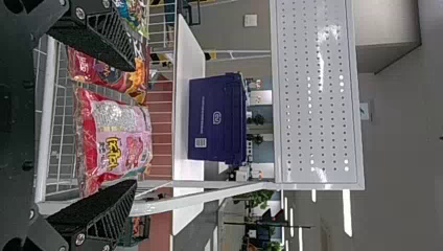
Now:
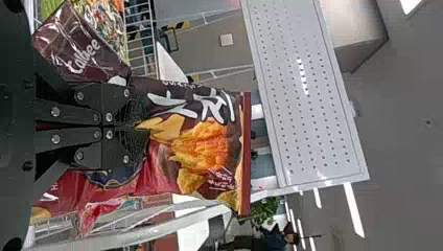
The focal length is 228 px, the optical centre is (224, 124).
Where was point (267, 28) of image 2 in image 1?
[292, 22]
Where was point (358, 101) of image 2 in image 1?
[374, 104]
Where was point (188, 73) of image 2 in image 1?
[206, 50]
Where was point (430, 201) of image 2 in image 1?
[425, 215]
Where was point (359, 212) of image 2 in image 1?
[352, 213]
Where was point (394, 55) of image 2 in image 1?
[422, 63]
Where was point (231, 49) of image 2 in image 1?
[253, 31]
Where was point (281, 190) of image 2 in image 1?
[278, 185]
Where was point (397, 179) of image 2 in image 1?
[396, 188]
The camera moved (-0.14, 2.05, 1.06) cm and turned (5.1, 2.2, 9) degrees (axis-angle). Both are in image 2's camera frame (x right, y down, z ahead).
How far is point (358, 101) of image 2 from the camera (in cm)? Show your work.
Match in image 1: (374, 104)
Lens distortion: small
Without the rotation = (374, 104) rotated by (-5.1, -2.2, -9) degrees = (357, 103)
Disparity in y = 103 - 101 = 2 px, too small to triangulate
Estimated depth ≈ 292.3 cm
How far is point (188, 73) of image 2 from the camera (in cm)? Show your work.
Match in image 1: (206, 50)
Lens distortion: small
Without the rotation = (206, 50) rotated by (-5.1, -2.2, -9) degrees = (188, 76)
Disparity in y = 76 - 73 = 3 px, too small to triangulate
Estimated depth ≈ 241.3 cm
